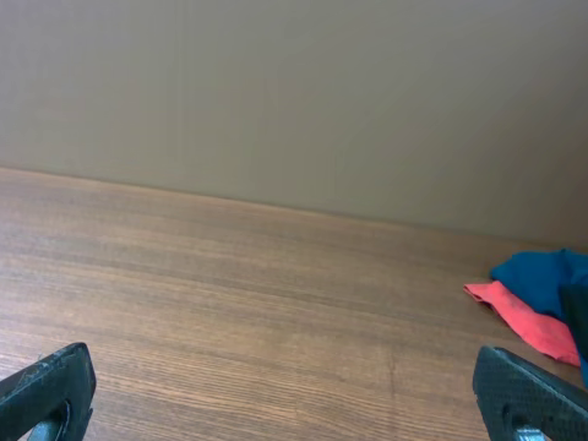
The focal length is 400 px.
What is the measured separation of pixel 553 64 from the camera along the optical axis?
49.6 centimetres

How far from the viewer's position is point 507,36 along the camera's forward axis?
486 mm

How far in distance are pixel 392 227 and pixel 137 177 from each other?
0.411 meters

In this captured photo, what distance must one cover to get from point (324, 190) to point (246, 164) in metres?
0.124

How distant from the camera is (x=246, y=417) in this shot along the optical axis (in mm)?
292

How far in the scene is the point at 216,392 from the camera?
12.13 inches

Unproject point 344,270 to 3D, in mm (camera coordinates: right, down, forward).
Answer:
(62, 61, 487)

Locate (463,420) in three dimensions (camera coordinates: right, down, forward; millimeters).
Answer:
(133, 157, 310)

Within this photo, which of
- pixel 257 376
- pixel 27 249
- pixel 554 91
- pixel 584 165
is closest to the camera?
pixel 257 376

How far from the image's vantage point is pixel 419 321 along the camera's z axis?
41.5 centimetres

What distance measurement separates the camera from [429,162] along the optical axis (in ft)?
1.874

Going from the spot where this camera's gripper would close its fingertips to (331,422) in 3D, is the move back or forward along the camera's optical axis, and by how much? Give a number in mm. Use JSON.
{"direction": "forward", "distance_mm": 202}

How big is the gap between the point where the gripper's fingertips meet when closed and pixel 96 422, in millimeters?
251

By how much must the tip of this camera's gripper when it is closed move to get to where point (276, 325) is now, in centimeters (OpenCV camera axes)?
(-1.7, 6.7, 29.0)

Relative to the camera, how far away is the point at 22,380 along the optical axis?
0.071 metres

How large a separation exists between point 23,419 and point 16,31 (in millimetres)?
664

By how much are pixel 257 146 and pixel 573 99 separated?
0.427 metres

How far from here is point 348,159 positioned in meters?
0.583

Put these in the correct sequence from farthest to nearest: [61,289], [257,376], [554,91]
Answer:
[554,91]
[61,289]
[257,376]

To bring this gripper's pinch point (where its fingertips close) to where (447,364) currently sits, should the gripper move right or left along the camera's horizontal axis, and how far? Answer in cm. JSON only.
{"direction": "right", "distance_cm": 14.1}

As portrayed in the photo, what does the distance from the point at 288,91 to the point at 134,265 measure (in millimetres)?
303

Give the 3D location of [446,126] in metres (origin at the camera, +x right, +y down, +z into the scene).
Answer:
(0.210, -0.129, 0.546)

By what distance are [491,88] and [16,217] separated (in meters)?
0.645

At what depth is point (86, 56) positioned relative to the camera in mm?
557

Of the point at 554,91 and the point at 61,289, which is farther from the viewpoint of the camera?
the point at 554,91

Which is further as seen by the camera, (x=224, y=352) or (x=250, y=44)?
(x=250, y=44)

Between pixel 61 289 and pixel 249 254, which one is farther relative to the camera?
pixel 249 254
